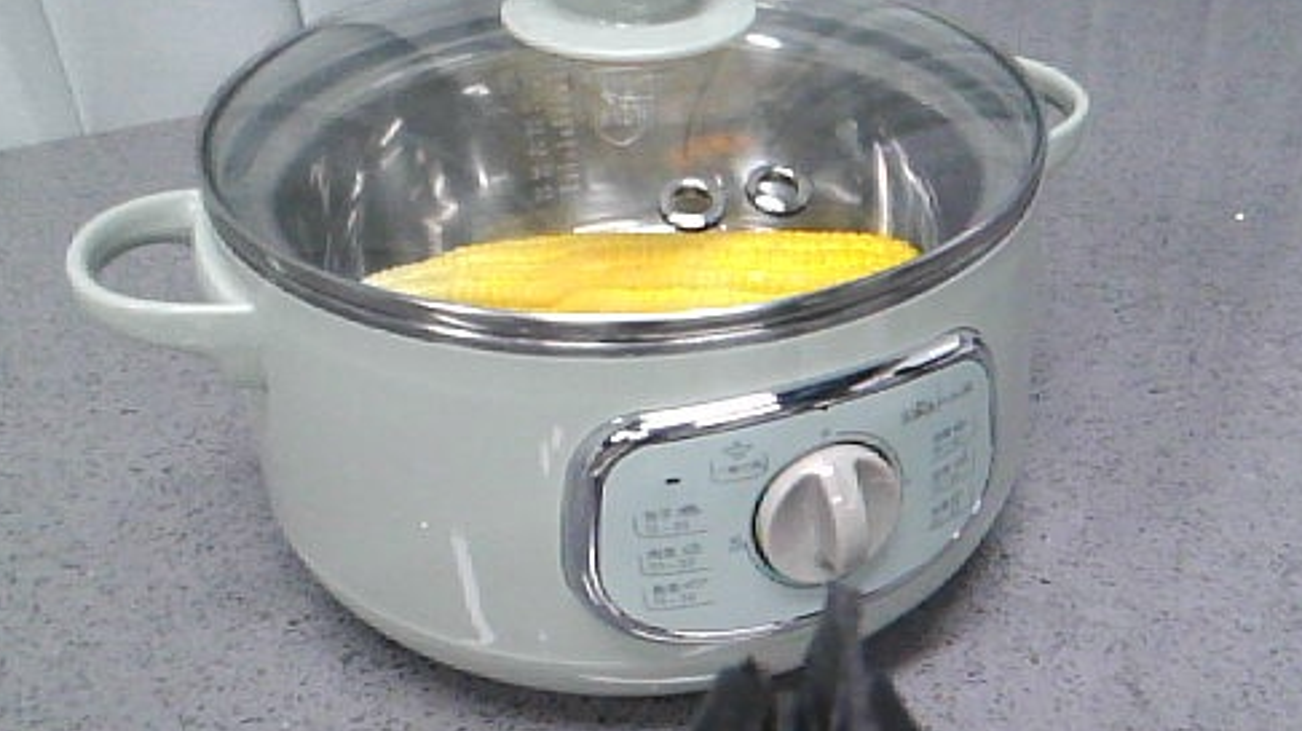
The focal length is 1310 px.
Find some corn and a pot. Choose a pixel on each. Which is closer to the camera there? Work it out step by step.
Corn: at (566, 269), depth ≈ 40.2 cm
Pot: at (574, 502), depth ≈ 30.9 cm
Comparison: 30.9 < 40.2
Closer: pot
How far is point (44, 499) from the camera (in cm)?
45.1
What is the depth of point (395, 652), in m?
0.40
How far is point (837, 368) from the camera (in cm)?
31.3
